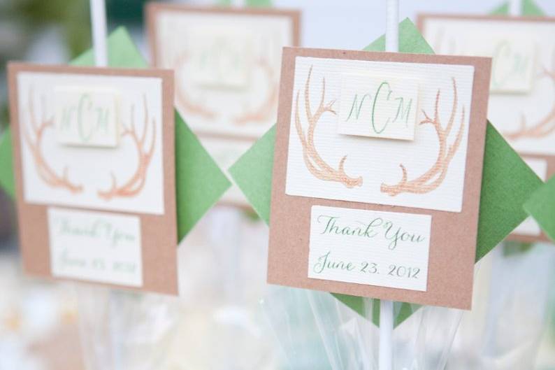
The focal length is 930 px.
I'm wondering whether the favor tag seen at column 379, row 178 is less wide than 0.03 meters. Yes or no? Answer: no
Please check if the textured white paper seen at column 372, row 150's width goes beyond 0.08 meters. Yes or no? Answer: no
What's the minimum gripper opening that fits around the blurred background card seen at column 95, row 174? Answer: 0.051 meters wide.
